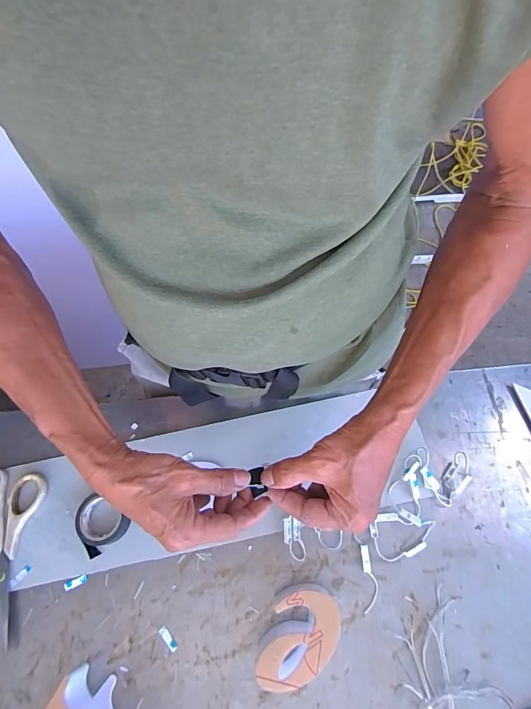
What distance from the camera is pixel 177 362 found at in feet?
1.06

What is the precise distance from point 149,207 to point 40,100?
8.0cm

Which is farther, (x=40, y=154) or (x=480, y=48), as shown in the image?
(x=40, y=154)

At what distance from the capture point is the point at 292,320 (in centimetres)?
28.4

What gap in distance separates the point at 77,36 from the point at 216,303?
0.15 meters

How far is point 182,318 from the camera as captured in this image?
0.28m

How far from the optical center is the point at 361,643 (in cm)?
38.0

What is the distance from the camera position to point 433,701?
354mm

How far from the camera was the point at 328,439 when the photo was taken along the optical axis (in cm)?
31.3

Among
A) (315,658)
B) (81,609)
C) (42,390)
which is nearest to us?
(42,390)

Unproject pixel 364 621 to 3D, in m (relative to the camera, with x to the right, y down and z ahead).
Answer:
(0.104, 0.280, 0.387)

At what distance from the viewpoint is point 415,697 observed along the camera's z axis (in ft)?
1.16

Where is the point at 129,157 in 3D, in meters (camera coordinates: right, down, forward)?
(-0.074, -0.108, 0.202)

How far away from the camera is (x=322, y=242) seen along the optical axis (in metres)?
0.26

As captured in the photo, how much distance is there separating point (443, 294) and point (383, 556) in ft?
0.94

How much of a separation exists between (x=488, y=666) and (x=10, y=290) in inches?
22.70

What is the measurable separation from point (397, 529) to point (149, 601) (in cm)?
28.6

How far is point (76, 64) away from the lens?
0.529 ft

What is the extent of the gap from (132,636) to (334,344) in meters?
0.37

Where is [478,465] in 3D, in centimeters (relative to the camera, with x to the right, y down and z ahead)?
(25.4, 13.3, 44.1)

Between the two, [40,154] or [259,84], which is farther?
[40,154]

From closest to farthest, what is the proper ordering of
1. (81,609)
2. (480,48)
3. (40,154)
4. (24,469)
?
1. (480,48)
2. (40,154)
3. (81,609)
4. (24,469)

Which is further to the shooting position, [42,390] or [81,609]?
[81,609]
